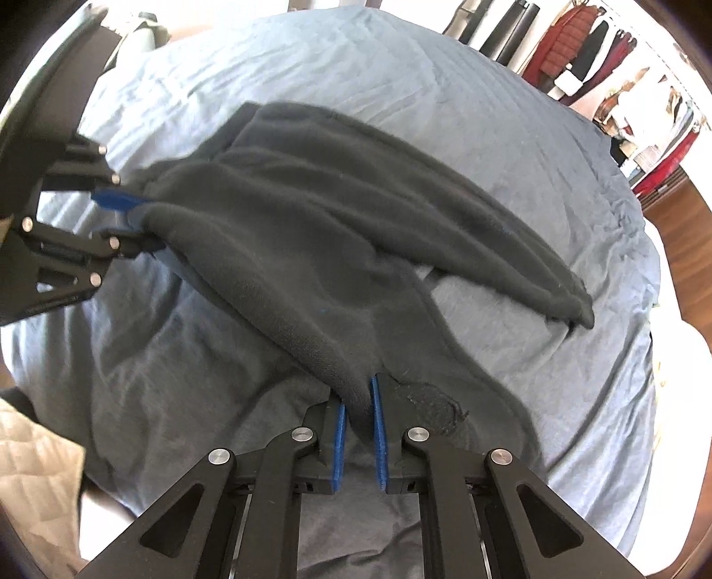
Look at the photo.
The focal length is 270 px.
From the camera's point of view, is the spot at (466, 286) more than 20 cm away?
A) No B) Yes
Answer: B
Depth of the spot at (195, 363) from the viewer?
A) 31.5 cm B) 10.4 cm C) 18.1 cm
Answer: C
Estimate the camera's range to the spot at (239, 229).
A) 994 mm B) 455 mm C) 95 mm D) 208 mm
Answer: D
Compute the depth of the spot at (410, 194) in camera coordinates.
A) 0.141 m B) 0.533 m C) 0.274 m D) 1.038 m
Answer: C
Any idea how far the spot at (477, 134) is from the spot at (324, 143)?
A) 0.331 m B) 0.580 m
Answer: A
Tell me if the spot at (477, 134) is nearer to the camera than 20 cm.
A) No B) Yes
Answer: A
